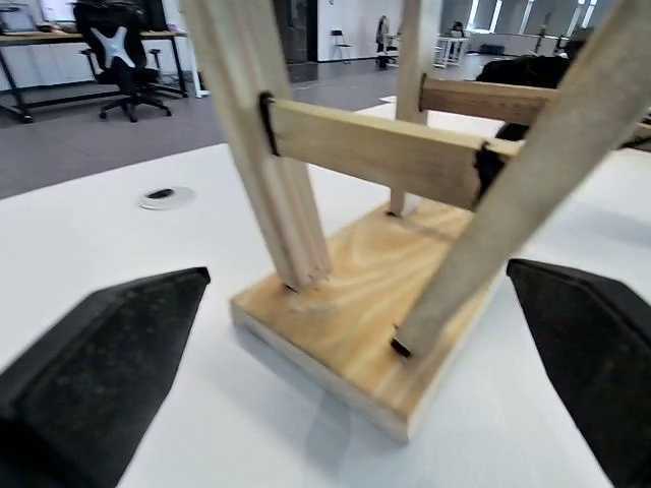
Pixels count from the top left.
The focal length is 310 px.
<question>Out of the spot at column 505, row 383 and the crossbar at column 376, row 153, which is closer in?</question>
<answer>the crossbar at column 376, row 153</answer>
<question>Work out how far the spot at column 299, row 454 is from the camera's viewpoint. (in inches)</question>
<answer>6.1 in</answer>
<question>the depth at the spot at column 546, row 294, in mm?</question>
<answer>78 mm</answer>
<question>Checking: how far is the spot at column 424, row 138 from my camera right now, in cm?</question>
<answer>10.4 cm</answer>
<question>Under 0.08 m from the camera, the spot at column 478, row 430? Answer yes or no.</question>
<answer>no</answer>
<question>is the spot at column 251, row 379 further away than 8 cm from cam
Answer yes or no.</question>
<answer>yes</answer>
